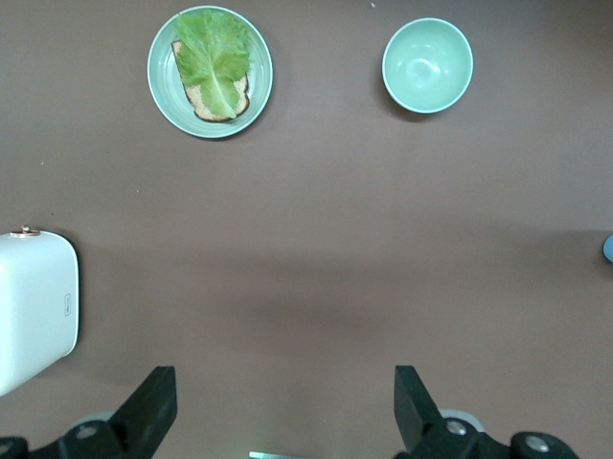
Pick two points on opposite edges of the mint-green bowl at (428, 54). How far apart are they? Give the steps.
True size ≈ 13.5 cm
Opposite edges: (382, 65), (472, 65)
Size in the image = 472 - 382 = 90 px
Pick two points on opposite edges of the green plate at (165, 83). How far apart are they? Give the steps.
True size ≈ 19.8 cm
Opposite edges: (147, 72), (272, 72)
Size in the image = 272 - 147 = 125 px
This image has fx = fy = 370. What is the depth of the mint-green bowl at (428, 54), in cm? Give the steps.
Depth = focal length * true size / size in the image = 370 * 13.5 / 90 = 55.5 cm
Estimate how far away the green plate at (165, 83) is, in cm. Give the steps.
Depth = focal length * true size / size in the image = 370 * 19.8 / 125 = 58.6 cm
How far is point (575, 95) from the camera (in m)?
0.598
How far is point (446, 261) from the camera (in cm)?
64.6
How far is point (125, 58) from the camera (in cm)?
60.3
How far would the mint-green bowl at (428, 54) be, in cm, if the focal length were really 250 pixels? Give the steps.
Depth = focal length * true size / size in the image = 250 * 13.5 / 90 = 37.5 cm
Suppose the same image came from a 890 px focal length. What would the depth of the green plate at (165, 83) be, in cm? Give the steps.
Depth = focal length * true size / size in the image = 890 * 19.8 / 125 = 141.0 cm
